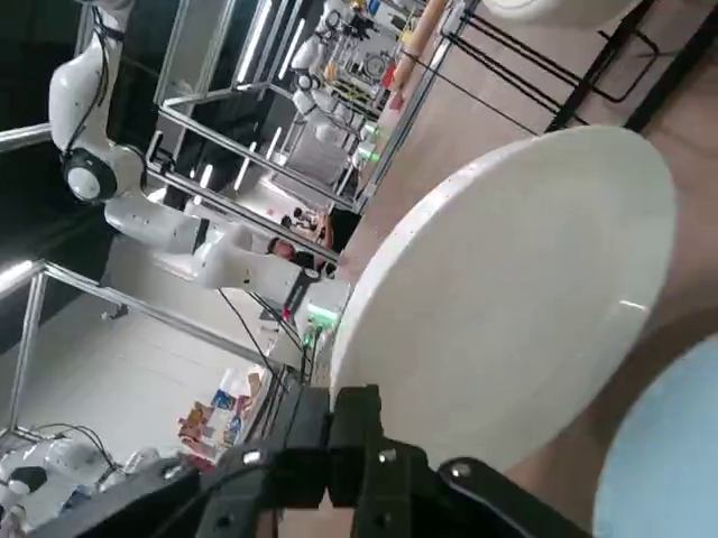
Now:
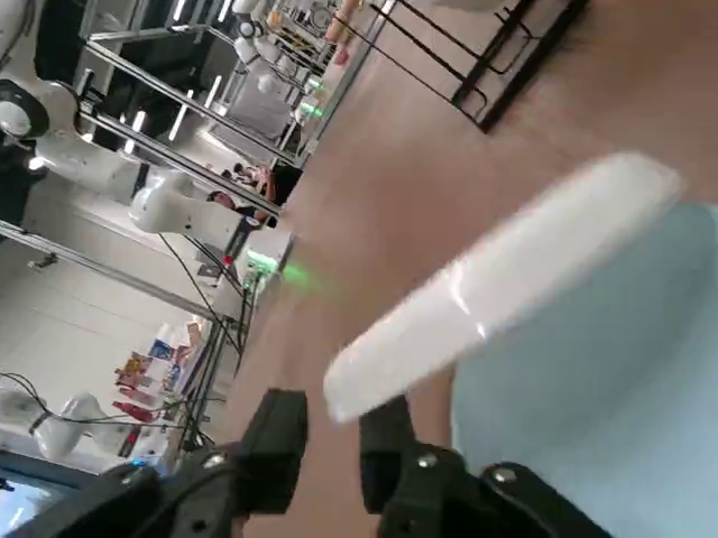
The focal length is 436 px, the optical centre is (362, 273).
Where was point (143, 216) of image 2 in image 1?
[202, 273]
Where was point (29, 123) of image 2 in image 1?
[98, 187]
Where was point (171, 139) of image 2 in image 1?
[235, 189]
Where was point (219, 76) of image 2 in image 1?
[279, 128]
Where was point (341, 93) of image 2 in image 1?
[399, 136]
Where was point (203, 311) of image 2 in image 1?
[263, 360]
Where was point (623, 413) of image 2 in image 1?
out of view
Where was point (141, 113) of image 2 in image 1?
[209, 168]
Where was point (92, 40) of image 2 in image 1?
[165, 106]
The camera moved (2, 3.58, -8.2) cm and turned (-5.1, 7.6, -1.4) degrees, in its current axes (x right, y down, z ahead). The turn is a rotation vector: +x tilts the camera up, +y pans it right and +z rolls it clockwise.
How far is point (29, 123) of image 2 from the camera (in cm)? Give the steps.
Match in image 1: (98, 187)
Lens distortion: small
Corrected for the turn = (98, 187) rotated by (5.1, -7.6, 1.4) degrees = (7, 127)
Shift in x = 7 - 29 = -22 px
Pixels from centre = 7 - 362 = -355 px
Depth = (focal length * move right - pixels from centre * move ahead) / shift = (436 * 2 - (-355) * (-8.2)) / (-22) = (872 - 2911) / (-22) = -2039 / (-22) = 92.7 cm
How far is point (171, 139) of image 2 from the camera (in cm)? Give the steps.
Match in image 1: (235, 189)
Lens distortion: small
Corrected for the turn = (235, 189) rotated by (5.1, -7.6, 1.4) degrees = (168, 138)
Shift in x = 168 - 171 = -3 px, too small to triangulate
Depth ~ 685.3 cm
